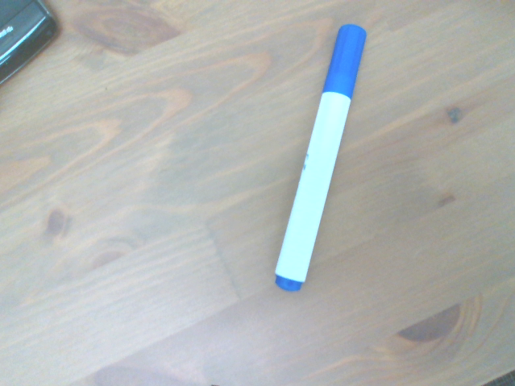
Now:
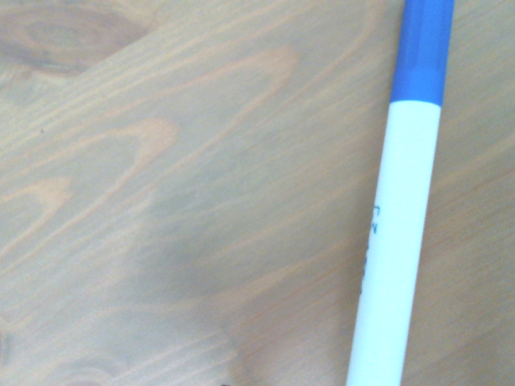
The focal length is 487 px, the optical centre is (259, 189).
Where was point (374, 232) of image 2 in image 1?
[303, 170]
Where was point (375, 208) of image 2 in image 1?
[306, 156]
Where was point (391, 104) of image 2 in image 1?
[322, 94]
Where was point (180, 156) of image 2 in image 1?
[191, 114]
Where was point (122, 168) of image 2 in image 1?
[154, 117]
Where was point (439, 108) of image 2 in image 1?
[349, 99]
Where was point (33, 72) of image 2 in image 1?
[103, 51]
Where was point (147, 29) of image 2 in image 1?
[179, 32]
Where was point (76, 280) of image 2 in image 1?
[117, 185]
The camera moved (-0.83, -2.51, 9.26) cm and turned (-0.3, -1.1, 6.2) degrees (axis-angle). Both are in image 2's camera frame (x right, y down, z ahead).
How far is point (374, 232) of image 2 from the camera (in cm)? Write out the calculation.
Same point in image 1: (303, 170)
Lens distortion: small
Corrected for the turn = (303, 170) rotated by (0.3, 1.1, -6.2) degrees = (310, 162)
Parallax in y = 162 - 232 = -70 px
Pixels from centre = 162 - 189 = -27 px
Depth = (focal length × move down - pixels from centre × move ahead) / parallax = (487 × (-2.51) - (-27) × 9.26) / (-70) = (-1222.37 - (-250.02)) / (-70) = -972.35 / (-70) = 13.9 cm
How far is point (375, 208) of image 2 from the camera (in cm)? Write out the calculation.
Same point in image 1: (306, 156)
Lens distortion: small
Corrected for the turn = (306, 156) rotated by (0.3, 1.1, -6.2) degrees = (311, 148)
Parallax in x = 311 - 375 = -64 px
Pixels from centre = 311 - 259 = 52 px
Depth = (focal length × move right - pixels from centre × move ahead) / parallax = (487 × (-0.83) - 52 × 9.26) / (-64) = (-404.21 - 481.52) / (-64) = -885.73 / (-64) = 13.8 cm
